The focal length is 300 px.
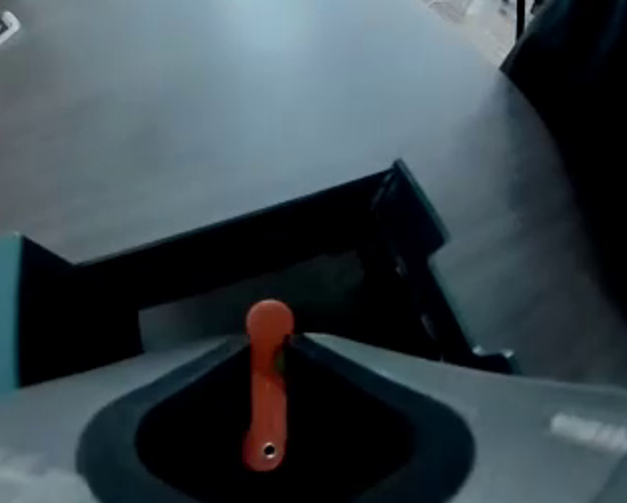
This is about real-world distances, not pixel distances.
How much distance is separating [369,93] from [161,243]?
0.185 metres

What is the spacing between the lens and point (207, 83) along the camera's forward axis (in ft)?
0.669

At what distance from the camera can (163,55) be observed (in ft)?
0.701

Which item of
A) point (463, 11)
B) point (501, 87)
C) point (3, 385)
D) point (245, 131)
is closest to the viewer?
point (3, 385)

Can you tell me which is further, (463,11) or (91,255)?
(463,11)

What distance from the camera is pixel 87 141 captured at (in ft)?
0.586

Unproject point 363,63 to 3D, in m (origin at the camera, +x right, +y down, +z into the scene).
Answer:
(0.047, -0.154, 0.222)

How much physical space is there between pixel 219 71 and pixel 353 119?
119mm

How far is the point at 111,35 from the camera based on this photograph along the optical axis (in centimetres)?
22.3

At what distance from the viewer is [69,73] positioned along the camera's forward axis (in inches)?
7.93

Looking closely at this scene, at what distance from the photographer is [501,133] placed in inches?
8.15

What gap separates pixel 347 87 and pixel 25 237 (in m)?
0.228

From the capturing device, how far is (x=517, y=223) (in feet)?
0.602

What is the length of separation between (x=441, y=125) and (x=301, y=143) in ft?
0.346

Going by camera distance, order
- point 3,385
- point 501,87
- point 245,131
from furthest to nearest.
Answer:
point 501,87
point 245,131
point 3,385

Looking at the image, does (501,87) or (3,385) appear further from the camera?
(501,87)

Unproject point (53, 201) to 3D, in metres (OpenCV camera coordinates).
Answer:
(-0.179, -0.027, 0.161)

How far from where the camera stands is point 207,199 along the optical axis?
0.566ft

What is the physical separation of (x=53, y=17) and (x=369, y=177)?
0.484m

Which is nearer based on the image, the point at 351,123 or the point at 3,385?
the point at 3,385

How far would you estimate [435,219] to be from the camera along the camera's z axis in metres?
0.119

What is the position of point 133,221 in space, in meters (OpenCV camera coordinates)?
(-0.109, -0.015, 0.164)

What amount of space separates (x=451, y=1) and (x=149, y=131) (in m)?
2.199
